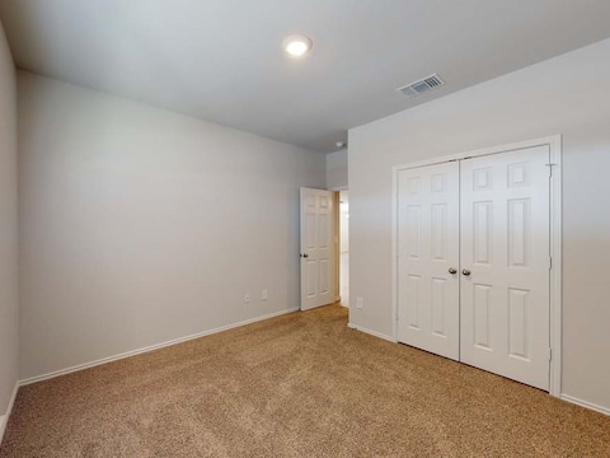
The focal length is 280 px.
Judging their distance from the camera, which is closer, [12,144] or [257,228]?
[12,144]

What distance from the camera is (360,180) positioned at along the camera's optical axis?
366 centimetres

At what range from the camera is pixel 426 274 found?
3162 millimetres

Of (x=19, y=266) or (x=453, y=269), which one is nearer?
(x=19, y=266)

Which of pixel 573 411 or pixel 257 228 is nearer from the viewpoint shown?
pixel 573 411

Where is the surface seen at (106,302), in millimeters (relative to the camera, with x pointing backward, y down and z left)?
(-2446, 702, 1921)

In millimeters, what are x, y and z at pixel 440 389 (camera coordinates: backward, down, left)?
(-2415, 1293, -1055)

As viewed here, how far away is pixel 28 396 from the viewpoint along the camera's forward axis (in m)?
1.88

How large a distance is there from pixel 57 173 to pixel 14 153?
0.32 m

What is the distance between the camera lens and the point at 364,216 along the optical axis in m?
3.63

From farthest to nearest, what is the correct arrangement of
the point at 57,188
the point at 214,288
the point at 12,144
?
the point at 214,288, the point at 57,188, the point at 12,144

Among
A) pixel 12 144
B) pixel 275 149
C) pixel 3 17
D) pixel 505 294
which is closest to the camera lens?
pixel 3 17

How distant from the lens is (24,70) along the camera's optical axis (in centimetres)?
202

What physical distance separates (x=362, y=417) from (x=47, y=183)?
311 centimetres

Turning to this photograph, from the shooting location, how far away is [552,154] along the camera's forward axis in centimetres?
247

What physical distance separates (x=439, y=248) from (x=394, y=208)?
24.7 inches

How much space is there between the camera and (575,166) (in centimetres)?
239

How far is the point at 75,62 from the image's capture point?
200 cm

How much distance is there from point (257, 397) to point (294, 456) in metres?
0.59

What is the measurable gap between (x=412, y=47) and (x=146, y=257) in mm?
2994

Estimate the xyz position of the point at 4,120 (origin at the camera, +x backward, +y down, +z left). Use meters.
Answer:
(-1.64, -0.74, 2.05)

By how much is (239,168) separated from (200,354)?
7.45 ft

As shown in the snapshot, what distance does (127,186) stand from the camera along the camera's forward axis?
2601 mm
